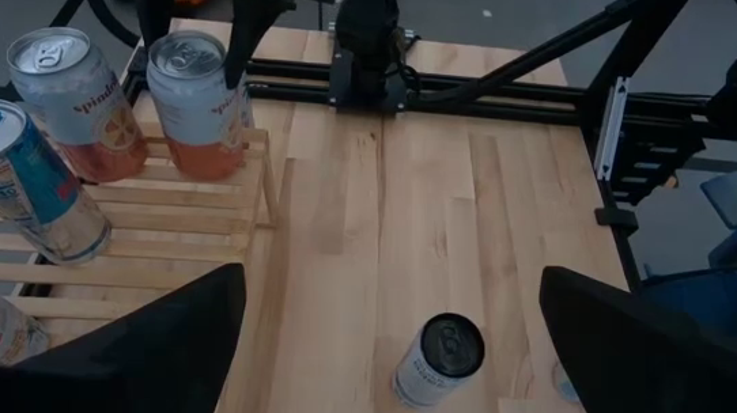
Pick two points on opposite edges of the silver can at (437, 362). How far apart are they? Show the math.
Physical span ≈ 4.9 cm
Edge pixels: (415, 340), (460, 385)
Span in pixels = √((460 − 415)² + (385 − 340)²) = 64 px
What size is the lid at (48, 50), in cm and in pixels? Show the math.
Physical span ≈ 5.4 cm
Edge pixels: (8, 50), (87, 50)
Span in pixels = 87 − 8 = 79 px
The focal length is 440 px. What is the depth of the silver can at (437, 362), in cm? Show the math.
Distance = focal length × physical span / span in pixels = 440 × 4.9 / 64 = 33.7 cm
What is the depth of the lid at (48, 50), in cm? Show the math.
Distance = focal length × physical span / span in pixels = 440 × 5.4 / 79 = 30.1 cm
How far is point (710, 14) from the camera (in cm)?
263.1
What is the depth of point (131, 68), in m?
0.695
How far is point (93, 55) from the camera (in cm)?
32.1
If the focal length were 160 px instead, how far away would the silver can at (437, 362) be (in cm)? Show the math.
Distance = focal length × physical span / span in pixels = 160 × 4.9 / 64 = 12.2 cm
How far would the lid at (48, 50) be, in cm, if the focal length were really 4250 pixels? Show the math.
Distance = focal length × physical span / span in pixels = 4250 × 5.4 / 79 = 290.5 cm
